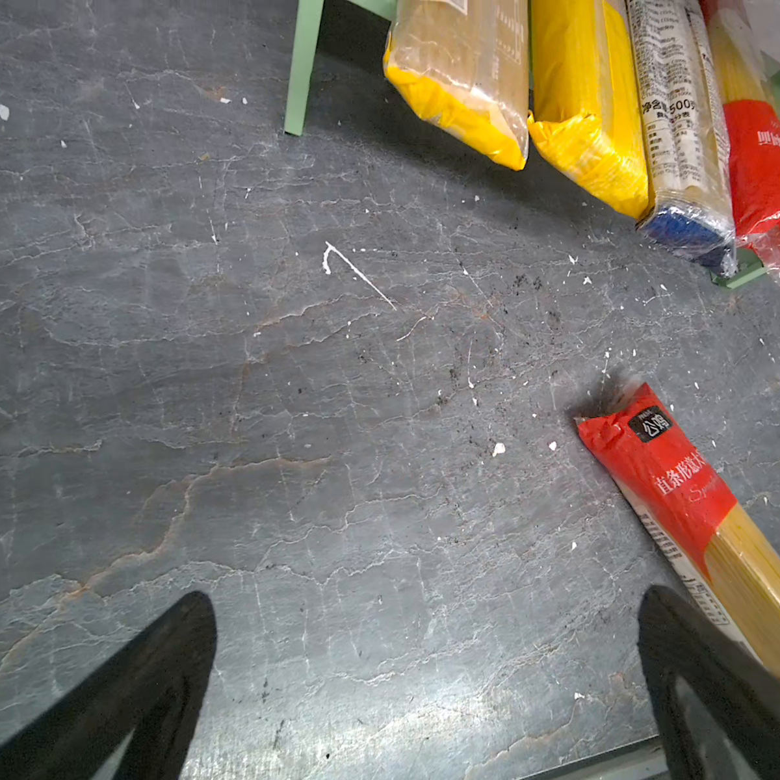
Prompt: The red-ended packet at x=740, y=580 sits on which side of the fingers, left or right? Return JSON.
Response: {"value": "right"}

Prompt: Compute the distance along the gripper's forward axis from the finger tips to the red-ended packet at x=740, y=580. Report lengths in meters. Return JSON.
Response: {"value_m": 0.146}

